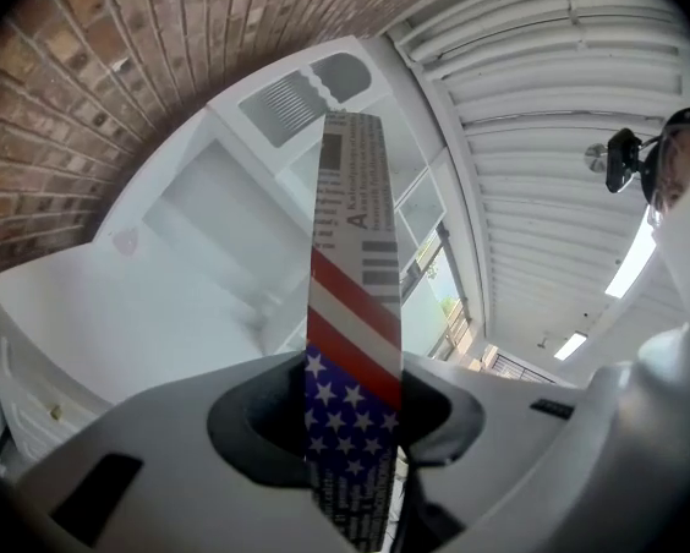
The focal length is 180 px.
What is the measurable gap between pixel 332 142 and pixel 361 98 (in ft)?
2.24

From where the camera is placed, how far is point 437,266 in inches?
91.24

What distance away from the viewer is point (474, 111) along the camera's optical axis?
984 millimetres

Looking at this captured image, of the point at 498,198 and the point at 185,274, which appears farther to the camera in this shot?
the point at 498,198

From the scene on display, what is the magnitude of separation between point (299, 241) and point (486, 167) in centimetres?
184.6

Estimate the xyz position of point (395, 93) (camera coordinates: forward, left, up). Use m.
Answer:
(0.891, -0.354, 1.232)

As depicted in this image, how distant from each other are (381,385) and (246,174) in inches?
33.00

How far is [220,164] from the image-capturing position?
566 mm

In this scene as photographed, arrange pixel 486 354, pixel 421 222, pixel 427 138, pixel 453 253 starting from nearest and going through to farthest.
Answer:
pixel 421 222 → pixel 427 138 → pixel 453 253 → pixel 486 354

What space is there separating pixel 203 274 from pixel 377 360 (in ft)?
2.71

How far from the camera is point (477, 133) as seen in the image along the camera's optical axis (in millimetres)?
1123

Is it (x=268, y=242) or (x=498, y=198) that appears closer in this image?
(x=268, y=242)

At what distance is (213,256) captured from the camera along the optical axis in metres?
0.67

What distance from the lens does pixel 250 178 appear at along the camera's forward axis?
648mm

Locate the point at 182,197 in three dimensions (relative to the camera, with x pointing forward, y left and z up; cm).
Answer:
(52.9, 62.2, 29.2)

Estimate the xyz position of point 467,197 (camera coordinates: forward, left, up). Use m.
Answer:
(1.560, -1.242, 0.775)

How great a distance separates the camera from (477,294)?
9.038 ft

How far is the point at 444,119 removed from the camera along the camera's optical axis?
1.06 m

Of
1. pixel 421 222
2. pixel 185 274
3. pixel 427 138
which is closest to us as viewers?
pixel 185 274

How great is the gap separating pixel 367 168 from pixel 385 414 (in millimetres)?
130

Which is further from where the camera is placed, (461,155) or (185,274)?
(461,155)

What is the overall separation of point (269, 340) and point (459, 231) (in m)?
2.20

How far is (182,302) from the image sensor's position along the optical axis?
589 mm
